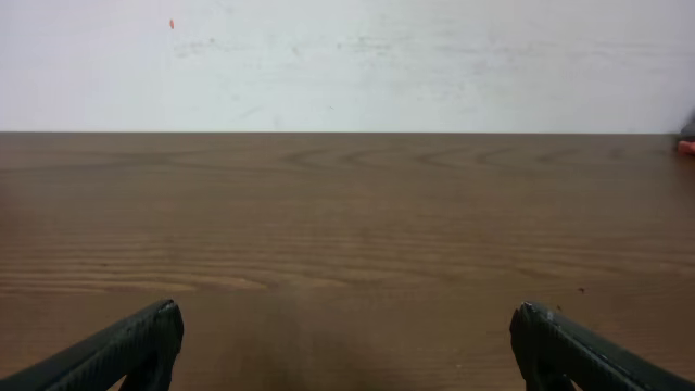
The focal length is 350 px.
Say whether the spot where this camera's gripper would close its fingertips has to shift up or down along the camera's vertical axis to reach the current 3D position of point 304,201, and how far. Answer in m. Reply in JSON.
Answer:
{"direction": "up", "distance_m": 0.028}

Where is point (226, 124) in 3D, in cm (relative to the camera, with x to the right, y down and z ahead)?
(-20.7, -12.1, 58.7)

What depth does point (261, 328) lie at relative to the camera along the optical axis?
277 millimetres

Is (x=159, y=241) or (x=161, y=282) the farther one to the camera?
(x=159, y=241)

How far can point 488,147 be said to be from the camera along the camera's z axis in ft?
1.921

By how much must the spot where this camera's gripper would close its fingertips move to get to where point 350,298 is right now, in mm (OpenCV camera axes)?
(1, 54, 211)

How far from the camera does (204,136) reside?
0.581 meters

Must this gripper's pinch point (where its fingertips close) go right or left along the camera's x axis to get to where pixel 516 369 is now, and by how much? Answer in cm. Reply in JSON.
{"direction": "right", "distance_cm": 12.2}

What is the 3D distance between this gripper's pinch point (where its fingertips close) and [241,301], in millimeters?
230

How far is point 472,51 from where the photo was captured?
0.555 meters

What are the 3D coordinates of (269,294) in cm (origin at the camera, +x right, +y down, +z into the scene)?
(-7.0, 8.5, 30.5)

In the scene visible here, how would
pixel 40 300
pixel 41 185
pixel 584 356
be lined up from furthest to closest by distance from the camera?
1. pixel 41 185
2. pixel 40 300
3. pixel 584 356

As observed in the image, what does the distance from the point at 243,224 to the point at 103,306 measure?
0.146m

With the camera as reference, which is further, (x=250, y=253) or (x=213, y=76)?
(x=213, y=76)

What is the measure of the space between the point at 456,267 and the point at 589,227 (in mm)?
189

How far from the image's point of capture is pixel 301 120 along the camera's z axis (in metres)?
0.594

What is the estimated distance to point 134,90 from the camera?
0.544m

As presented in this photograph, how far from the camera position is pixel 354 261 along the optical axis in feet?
1.133

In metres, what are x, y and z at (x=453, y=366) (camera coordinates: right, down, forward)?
(0.075, 0.124, 0.256)

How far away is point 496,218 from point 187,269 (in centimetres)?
33.9

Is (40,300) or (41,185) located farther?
(41,185)

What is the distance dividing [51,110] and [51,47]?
0.102 m

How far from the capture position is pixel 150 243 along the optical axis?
0.355 metres

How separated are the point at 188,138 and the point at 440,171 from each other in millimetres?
402

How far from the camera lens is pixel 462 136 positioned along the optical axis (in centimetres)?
62.2

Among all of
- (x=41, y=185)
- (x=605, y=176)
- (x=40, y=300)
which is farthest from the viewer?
(x=605, y=176)

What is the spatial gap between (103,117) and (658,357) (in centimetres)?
74.4
